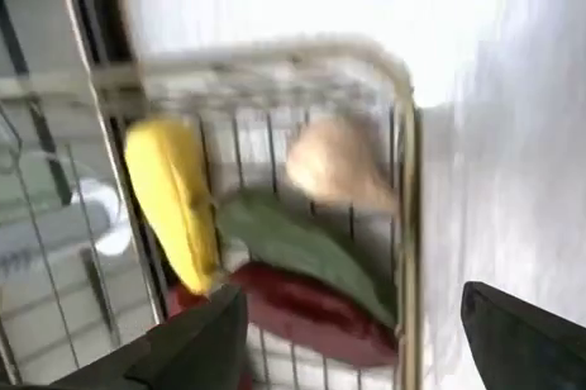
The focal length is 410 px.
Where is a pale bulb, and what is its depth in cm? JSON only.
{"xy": [336, 160], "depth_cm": 21.2}
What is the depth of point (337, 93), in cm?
23.4
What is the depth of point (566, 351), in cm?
6.7
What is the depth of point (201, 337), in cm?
7.4
